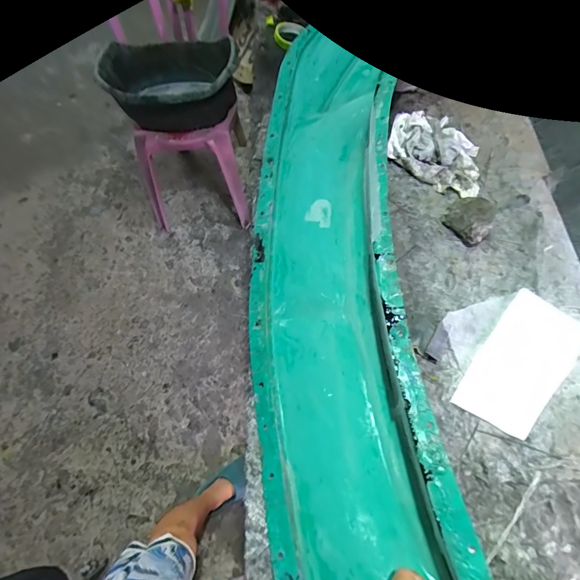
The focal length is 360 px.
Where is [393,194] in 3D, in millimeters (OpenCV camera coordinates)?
(223, -205, 767)

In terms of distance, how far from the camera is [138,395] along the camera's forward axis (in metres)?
1.360

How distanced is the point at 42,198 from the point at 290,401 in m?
1.683

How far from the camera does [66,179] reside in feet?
5.504

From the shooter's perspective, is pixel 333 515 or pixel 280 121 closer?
pixel 333 515

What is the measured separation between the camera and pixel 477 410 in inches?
22.37

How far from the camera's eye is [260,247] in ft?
2.167

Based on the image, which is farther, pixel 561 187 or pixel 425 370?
pixel 561 187

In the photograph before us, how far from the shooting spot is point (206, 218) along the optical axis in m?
1.749

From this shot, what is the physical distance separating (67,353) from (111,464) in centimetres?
49.1

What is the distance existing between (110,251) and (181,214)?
36.7cm

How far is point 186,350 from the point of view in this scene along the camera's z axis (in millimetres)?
1437

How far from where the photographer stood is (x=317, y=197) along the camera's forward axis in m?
0.705

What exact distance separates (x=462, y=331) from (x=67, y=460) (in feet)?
4.499

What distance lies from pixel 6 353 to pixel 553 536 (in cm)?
176.5

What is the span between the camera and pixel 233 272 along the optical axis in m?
1.584

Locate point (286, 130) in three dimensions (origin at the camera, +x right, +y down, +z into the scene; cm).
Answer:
(-0.8, -34.3, 76.3)

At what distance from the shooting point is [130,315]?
149.7 centimetres

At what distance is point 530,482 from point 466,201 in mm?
498

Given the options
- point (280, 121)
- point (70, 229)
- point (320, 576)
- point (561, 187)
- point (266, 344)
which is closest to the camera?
point (320, 576)

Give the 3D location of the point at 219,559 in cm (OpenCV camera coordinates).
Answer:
(-22.4, 86.3, 113.8)

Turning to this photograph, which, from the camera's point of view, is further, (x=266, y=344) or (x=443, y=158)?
(x=443, y=158)

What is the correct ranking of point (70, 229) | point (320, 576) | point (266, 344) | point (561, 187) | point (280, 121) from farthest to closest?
1. point (70, 229)
2. point (561, 187)
3. point (280, 121)
4. point (266, 344)
5. point (320, 576)
